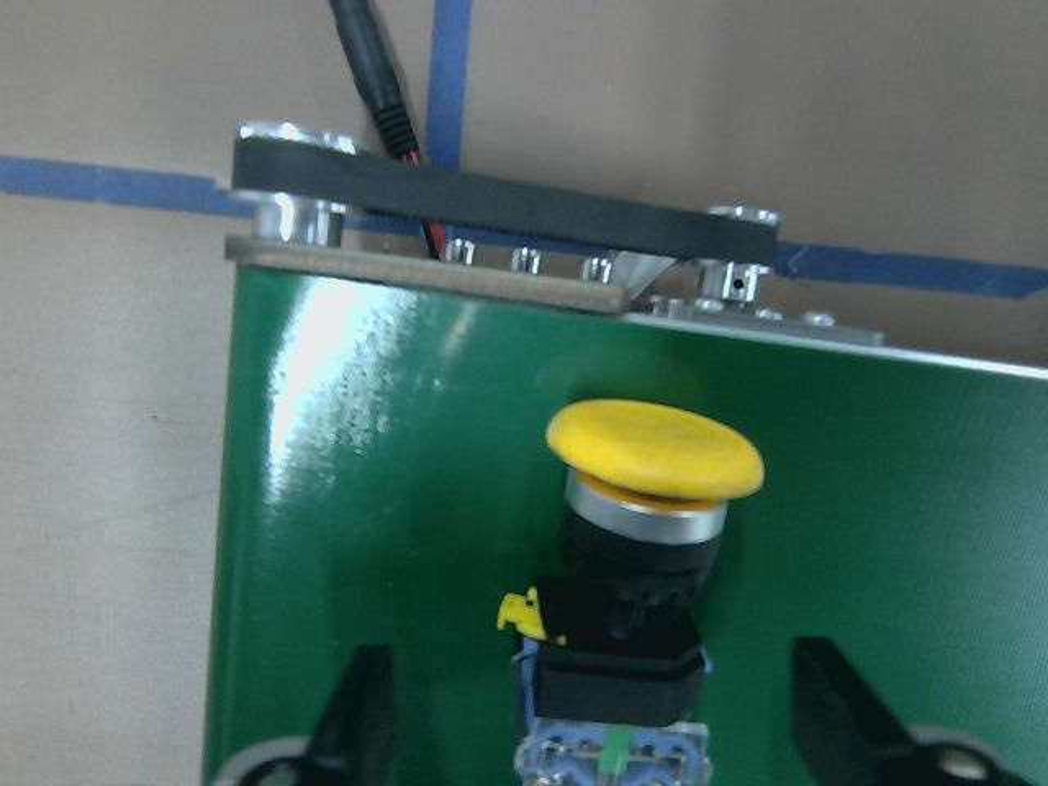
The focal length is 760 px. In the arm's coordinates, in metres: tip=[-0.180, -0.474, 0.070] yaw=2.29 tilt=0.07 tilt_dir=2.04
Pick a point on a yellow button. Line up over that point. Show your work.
Yellow button: at (639, 446)
Where the gripper would land: (587, 668)
Gap right in the image ≈ 0.007 m
Gap up in the image ≈ 0.051 m
Image right, in the arm's axes = (cos(yaw), sin(yaw)) = (cos(2.29), sin(2.29)) = (-0.659, 0.752)
Image up, in the arm's axes = (-sin(yaw), cos(yaw)) = (-0.752, -0.659)
Move = gap right × image right + gap up × image up = 0.007 × (-0.659, 0.752) + 0.051 × (-0.752, -0.659) = (-0.043, -0.028) m
New position = tip + move = (-0.180, -0.474) + (-0.043, -0.028) = (-0.223, -0.502) m
Distance to move = √((-0.043)² + (-0.028)²) = 0.051 m
Already lined up (within 0.02 m)? 0.051 ≥ 0.02, so no
